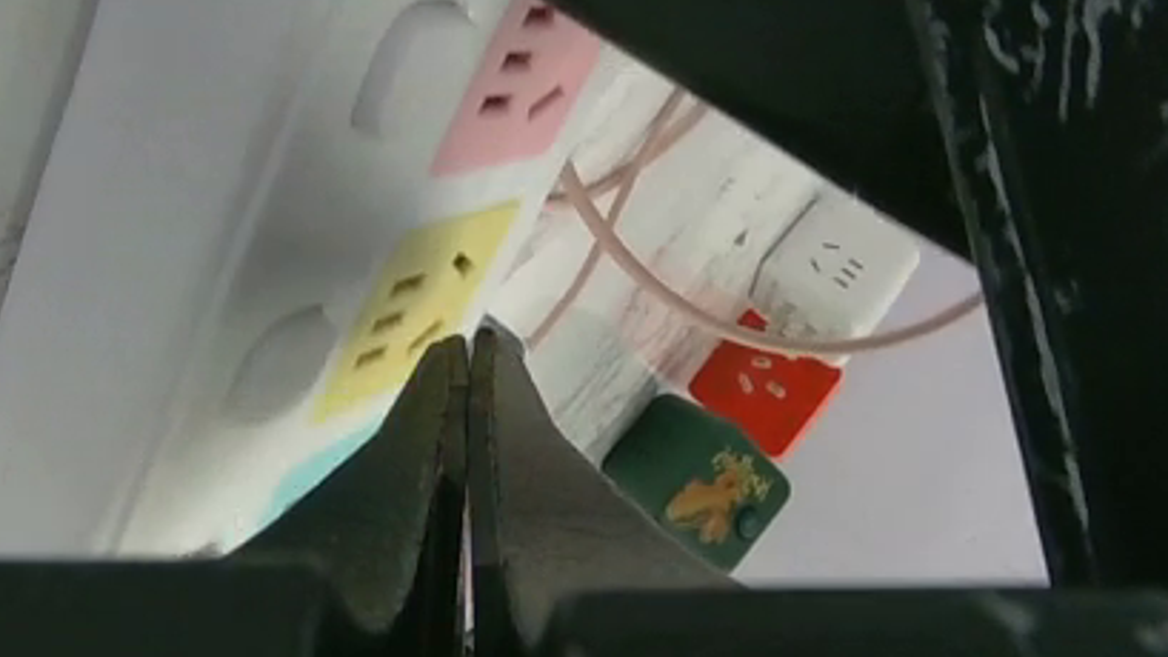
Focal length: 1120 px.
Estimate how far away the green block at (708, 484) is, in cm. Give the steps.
Actual size ≈ 7.4 cm
Edges: (635, 425), (763, 529)
Apparent size = √((763 − 635)² + (529 − 425)²) = 165 px
Distance = focal length × actual size ÷ apparent size = 1120 × 7.4 ÷ 165 = 50.2 cm
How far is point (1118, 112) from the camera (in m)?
0.084
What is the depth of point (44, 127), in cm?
12.9
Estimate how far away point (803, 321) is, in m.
0.544
